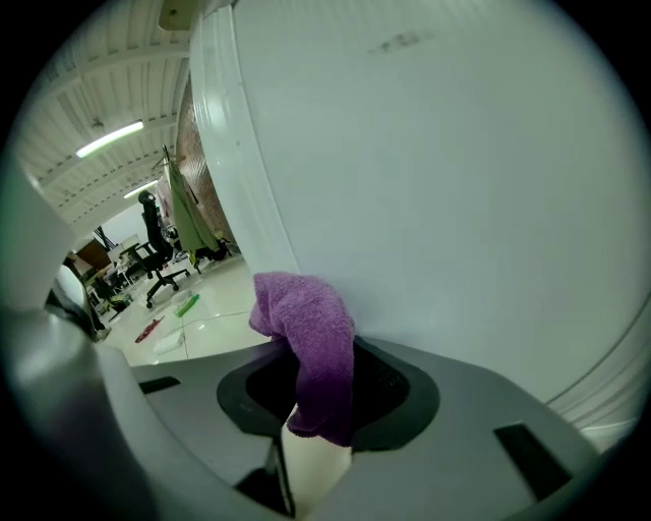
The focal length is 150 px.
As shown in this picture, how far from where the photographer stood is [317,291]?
0.088 meters

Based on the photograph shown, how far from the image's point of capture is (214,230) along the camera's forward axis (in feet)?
5.401

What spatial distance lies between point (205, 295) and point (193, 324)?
0.333 meters

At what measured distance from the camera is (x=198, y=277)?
140.4 centimetres

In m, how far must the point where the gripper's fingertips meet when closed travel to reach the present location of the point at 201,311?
1.094

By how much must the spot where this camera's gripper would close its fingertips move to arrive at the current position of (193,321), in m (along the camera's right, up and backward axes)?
(-0.815, -0.314, -0.619)

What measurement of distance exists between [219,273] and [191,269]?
1.037m

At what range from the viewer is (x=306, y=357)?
7.1 cm

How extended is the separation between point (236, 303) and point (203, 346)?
11.66 inches

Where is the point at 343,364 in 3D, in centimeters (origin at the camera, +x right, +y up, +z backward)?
(0.8, -5.4, -7.1)

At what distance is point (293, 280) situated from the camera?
3.70 inches

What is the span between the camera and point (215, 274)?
1.347 m

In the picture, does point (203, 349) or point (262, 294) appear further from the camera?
point (203, 349)

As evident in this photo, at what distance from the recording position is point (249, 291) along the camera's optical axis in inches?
34.65

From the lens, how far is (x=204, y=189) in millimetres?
1610

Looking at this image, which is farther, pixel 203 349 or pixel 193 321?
pixel 193 321

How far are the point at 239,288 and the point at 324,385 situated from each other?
1069 millimetres

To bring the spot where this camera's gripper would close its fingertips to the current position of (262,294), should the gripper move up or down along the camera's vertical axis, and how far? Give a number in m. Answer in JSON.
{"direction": "up", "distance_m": 0.031}

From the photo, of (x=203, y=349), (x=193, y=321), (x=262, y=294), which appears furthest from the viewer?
(x=193, y=321)

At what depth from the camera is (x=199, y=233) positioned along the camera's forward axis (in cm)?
129.5

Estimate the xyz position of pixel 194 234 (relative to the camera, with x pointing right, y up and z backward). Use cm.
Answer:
(-136.5, 27.0, -127.1)

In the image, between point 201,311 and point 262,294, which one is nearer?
point 262,294

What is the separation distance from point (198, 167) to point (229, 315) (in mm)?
1972

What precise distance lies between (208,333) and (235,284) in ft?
1.498

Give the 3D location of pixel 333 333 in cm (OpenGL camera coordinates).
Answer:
(0.2, -3.6, -7.3)

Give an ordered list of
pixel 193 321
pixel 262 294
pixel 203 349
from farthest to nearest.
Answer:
pixel 193 321 → pixel 203 349 → pixel 262 294
